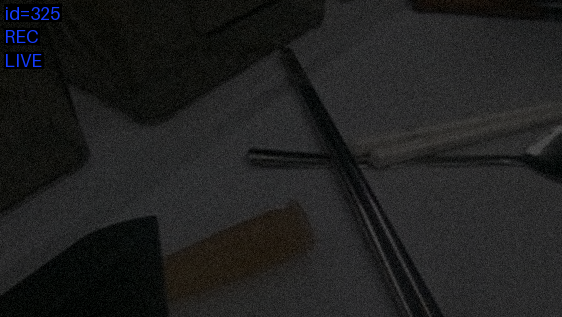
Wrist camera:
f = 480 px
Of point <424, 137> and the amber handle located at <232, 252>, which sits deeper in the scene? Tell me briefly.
My answer is point <424, 137>.

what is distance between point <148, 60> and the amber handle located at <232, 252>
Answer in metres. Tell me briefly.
Roughly 0.097 metres.

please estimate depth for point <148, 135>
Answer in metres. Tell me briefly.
It's roughly 0.234 metres from the lens.

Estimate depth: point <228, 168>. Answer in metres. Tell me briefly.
Approximately 0.220 metres.

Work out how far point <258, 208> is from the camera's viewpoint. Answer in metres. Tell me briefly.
I'd estimate 0.202 metres.

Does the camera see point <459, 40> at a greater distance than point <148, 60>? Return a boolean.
true

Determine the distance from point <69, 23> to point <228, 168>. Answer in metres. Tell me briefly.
They're about 0.092 metres apart.

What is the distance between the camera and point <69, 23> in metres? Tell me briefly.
That's 0.227 metres.

